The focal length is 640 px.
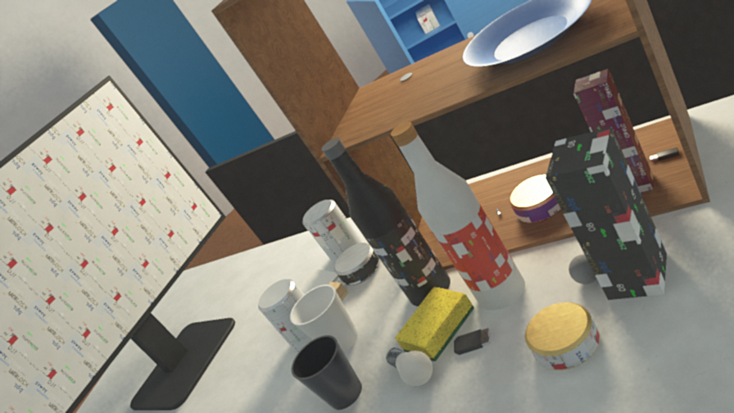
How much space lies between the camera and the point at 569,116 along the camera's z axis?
1478mm

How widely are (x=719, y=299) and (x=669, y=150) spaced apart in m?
0.30

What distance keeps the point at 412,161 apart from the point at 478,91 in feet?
0.45

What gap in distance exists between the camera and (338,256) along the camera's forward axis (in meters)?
1.25

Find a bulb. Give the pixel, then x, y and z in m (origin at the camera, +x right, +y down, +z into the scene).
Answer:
[410,365], at (0.059, 0.214, 0.861)

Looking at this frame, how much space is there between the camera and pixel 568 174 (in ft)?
2.36

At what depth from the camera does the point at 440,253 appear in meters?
1.09

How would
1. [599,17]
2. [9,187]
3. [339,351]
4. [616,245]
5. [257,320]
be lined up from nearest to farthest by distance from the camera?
1. [616,245]
2. [599,17]
3. [339,351]
4. [9,187]
5. [257,320]

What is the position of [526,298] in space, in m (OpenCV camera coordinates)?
(0.225, 0.130, 0.907)

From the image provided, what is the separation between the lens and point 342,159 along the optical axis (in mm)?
914

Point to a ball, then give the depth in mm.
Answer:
(581, 270), 843 mm

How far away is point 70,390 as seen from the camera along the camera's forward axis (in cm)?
109.7

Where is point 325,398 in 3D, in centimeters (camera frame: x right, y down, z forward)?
(-5.9, 27.5, 91.8)

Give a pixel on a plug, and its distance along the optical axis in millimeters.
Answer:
(472, 341), 887 millimeters

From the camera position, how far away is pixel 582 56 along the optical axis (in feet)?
2.58

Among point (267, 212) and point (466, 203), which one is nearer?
point (466, 203)

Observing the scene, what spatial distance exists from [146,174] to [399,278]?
1.996 feet

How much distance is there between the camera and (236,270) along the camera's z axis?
1.51m

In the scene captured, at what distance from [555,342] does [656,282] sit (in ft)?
0.47

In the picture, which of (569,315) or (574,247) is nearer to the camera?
(569,315)
